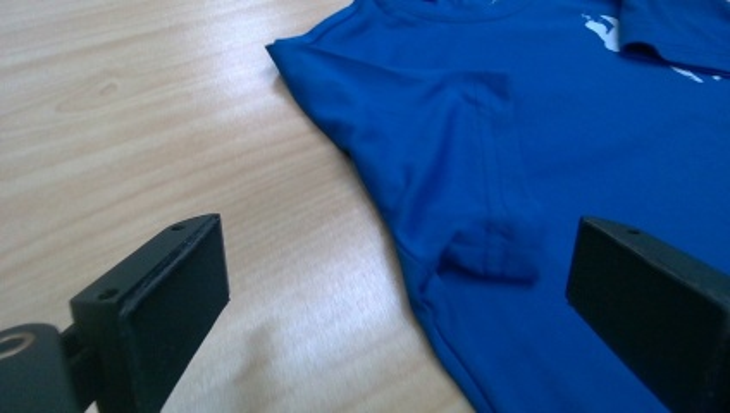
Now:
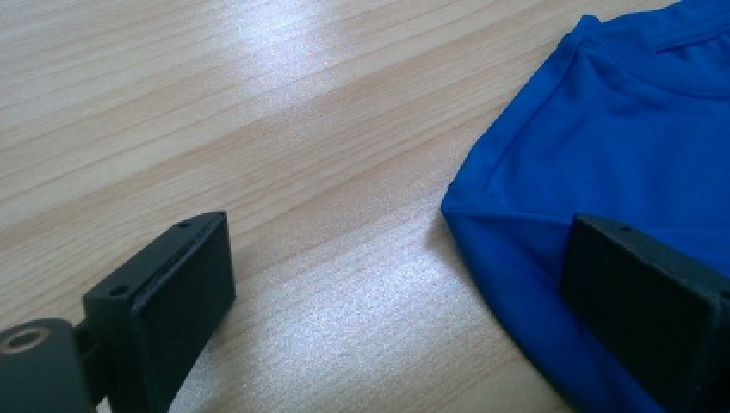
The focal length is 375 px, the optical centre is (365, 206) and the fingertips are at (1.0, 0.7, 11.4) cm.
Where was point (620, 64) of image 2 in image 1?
[388, 0]
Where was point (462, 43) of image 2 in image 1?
out of view
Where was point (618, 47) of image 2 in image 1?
out of view
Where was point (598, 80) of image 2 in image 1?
[377, 8]
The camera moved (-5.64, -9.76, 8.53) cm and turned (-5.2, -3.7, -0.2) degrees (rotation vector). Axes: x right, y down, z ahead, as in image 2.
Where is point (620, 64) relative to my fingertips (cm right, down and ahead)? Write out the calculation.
In image 1: (388, 0)
Lens distortion: small
With the camera's turn undone = (388, 0) rotated by (5.2, 3.7, 0.2) degrees = (415, -48)
Parallax in x = 415 - 620 = -205 px
Pixels from centre = 415 - 365 = 50 px
Depth = (focal length × move right - pixels from centre × move ahead) / parallax = (375 × (-5.64) - 50 × 8.53) / (-205) = (-2115 - 426.5) / (-205) = -2541.5 / (-205) = 12.4 cm
Right of the camera ≈ 8.6 cm
Down from the camera ≈ -4.8 cm
From the fingertips = (right, down, depth) - fingertips = (8.6, -4.8, 12.4) - (1.0, 0.7, 11.4) = (7.6, -5.5, 1.0) cm
Would closing now pinch that exact spot? no
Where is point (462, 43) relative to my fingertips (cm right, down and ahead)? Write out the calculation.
In image 1: out of view, so can't triangulate
Estimated depth ≈ 14.5 cm
Right of the camera = (x - centre x) × depth / focal length = (462 - 365) × 14.5 / 375 = 3.8 cm
Down from the camera = (y - centre y) × depth / focal length = (43 - 206) × 14.5 / 375 = -6.3 cm
From the fingertips = (right, down, depth) - fingertips = (3.8, -6.3, 14.5) - (1.0, 0.7, 11.4) = (2.8, -7.0, 3.1) cm
Would closing now pinch that exact spot? no
